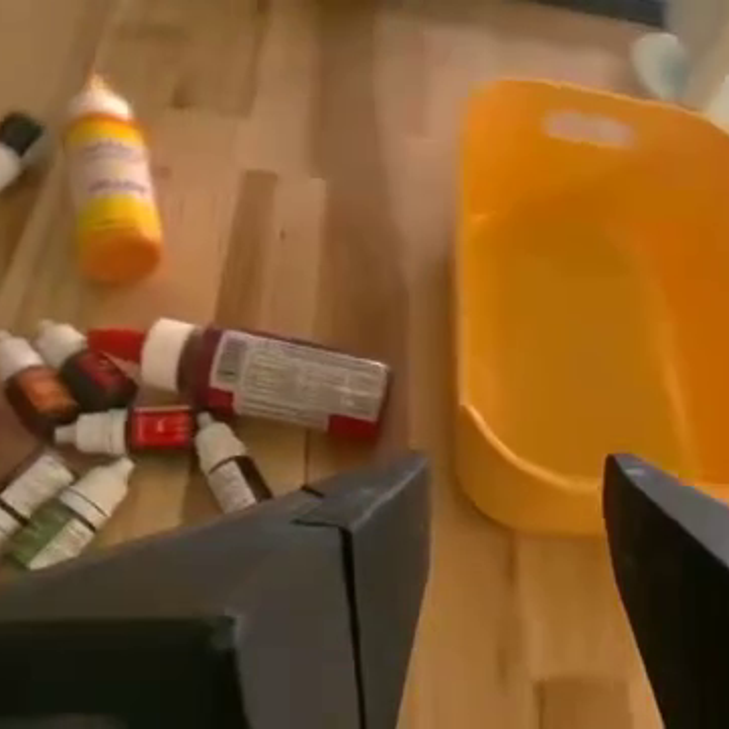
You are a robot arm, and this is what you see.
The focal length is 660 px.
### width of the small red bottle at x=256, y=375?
About 33 millimeters

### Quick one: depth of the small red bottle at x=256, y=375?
About 249 millimeters

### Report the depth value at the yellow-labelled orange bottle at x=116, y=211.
About 269 millimeters

